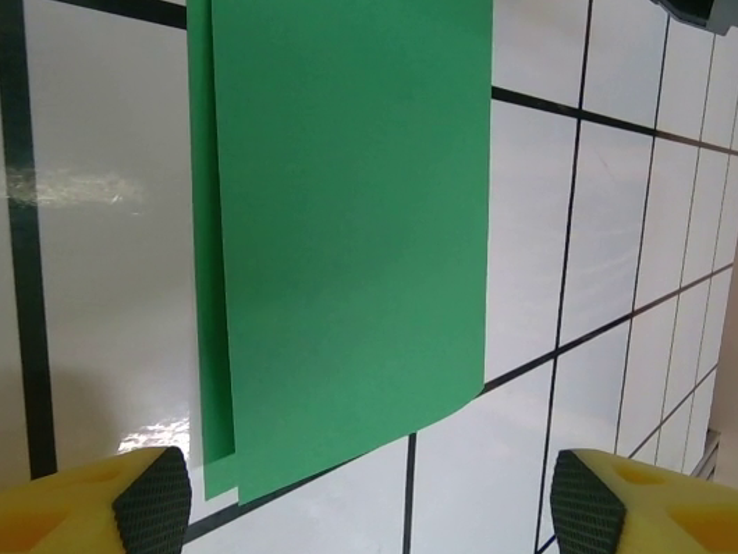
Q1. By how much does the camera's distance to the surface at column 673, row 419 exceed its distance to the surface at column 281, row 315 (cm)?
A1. About 31.2cm further away.

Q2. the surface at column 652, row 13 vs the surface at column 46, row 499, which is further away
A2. the surface at column 652, row 13

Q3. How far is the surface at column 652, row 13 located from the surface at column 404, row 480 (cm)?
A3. I get 24.6cm.

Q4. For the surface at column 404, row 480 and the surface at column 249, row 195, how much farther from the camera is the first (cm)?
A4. It's 5.7cm farther away.

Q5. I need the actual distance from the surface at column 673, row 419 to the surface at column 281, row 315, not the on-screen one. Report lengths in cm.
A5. It's about 41.9cm.

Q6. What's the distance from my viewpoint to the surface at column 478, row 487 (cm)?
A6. 20.5cm.

